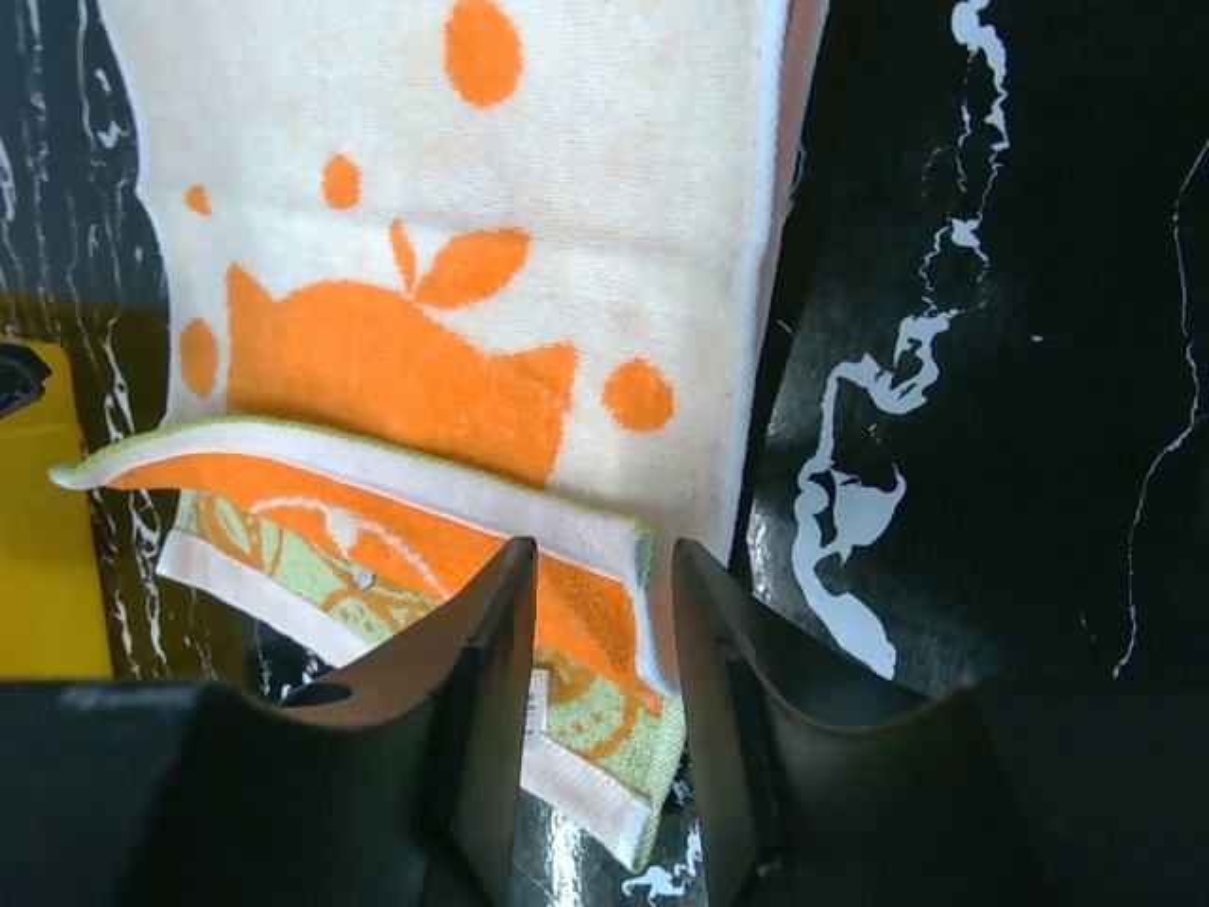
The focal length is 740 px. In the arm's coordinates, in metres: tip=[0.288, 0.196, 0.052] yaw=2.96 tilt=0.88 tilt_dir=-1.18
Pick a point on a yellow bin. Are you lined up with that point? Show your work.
Yellow bin: at (51, 613)
Where the gripper would land if lowered straight down: (654, 535)
Offset right in the image ≈ -0.342 m
Offset up in the image ≈ -0.087 m
Image right, in the arm's axes = (cos(yaw), sin(yaw)) = (cos(2.96), sin(2.96)) = (-0.984, 0.181)
Image up, in the arm's axes = (-sin(yaw), cos(yaw)) = (-0.181, -0.984)
Move = offset right × image right + offset up × image up = -0.342 × (-0.984, 0.181) + (-0.087) × (-0.181, -0.984) = (0.352, 0.024) m
Goal = tip + move = (0.288, 0.196) + (0.352, 0.024) = (0.640, 0.220) m
Length of the move = √(0.352² + 0.024²) = 0.353 m
Lined up (within 0.02 m)? 0.353 ≥ 0.02, so no
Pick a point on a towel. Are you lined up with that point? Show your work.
Towel: at (463, 231)
Where the gripper would land if lowered straight down: (654, 535)
Offset right in the image ≈ -0.064 m
Offset up in the image ≈ 0.072 m
Image right, in the arm's axes = (cos(yaw), sin(yaw)) = (cos(2.96), sin(2.96)) = (-0.984, 0.181)
Image up, in the arm's axes = (-sin(yaw), cos(yaw)) = (-0.181, -0.984)
Move = offset right × image right + offset up × image up = -0.064 × (-0.984, 0.181) + 0.072 × (-0.181, -0.984) = (0.050, -0.082) m
Goal = tip + move = (0.288, 0.196) + (0.050, -0.082) = (0.338, 0.114) m
Length of the move = √(0.050² + (-0.082)²) = 0.096 m
Lined up (within 0.02 m)? 0.096 ≥ 0.02, so no
